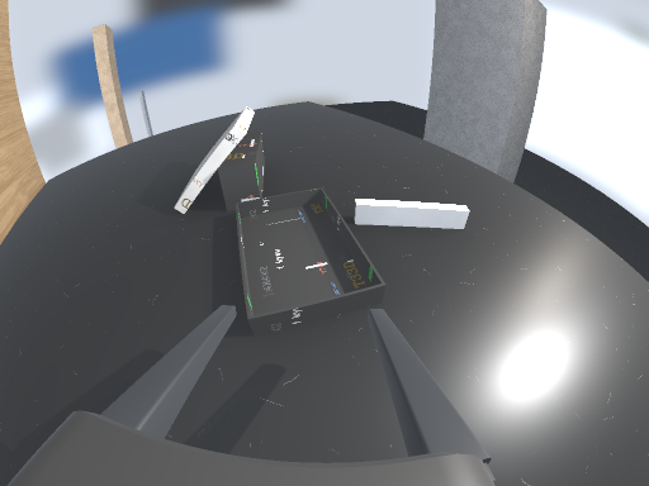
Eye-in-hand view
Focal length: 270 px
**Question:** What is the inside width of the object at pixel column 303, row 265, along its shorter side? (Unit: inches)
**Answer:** 3 inches

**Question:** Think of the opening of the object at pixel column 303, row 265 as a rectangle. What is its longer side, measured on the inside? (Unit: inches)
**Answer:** 5 inches

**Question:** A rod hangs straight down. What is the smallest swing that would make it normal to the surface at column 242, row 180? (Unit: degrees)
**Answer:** 90°

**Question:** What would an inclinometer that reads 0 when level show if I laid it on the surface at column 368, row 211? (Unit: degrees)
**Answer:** 88°

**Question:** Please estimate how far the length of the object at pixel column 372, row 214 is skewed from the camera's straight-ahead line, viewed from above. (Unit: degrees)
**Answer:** 86°

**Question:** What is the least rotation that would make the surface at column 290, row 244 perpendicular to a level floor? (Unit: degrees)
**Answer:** 90°

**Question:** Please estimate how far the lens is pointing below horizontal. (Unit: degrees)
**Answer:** 39°

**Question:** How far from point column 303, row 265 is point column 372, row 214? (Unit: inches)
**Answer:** 3 inches

